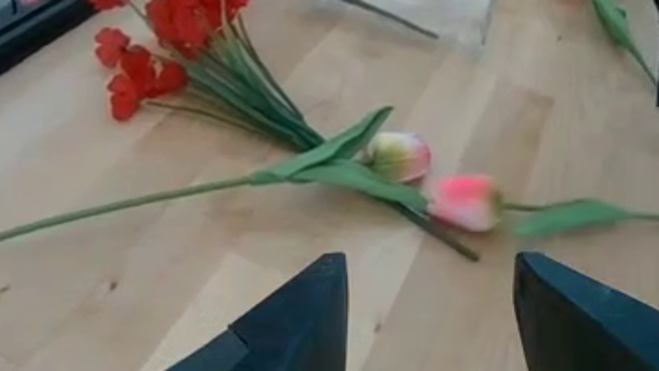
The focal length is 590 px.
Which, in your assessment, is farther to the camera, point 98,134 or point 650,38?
point 650,38

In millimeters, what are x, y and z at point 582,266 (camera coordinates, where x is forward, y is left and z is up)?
(349, -156, -50)

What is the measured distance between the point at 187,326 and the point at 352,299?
8.6 centimetres

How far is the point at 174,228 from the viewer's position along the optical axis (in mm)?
339

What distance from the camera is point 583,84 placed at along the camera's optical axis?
1.563ft

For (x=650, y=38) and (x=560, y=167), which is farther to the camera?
(x=650, y=38)

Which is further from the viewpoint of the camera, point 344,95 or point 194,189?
point 344,95

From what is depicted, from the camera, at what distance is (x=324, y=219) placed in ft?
1.16

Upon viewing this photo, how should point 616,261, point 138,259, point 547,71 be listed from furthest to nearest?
point 547,71 → point 616,261 → point 138,259

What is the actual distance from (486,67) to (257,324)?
44.0 cm

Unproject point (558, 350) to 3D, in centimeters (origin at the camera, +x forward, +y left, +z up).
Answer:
(8.4, -3.4, -2.4)

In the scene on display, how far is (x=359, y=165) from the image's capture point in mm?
359

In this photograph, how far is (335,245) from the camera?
34.3 centimetres

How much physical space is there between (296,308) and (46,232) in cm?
29.0

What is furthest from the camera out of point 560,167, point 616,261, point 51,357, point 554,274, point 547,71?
point 547,71

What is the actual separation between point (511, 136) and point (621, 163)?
0.08 meters

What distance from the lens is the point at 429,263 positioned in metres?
0.34

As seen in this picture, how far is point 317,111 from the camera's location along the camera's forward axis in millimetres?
419

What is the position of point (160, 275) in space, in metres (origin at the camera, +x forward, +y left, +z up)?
(0.319, 0.089, -0.048)

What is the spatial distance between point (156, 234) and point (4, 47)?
183 mm

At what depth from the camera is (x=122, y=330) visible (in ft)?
0.97

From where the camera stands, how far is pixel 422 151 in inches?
14.50

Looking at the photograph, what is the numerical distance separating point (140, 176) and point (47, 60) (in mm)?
132
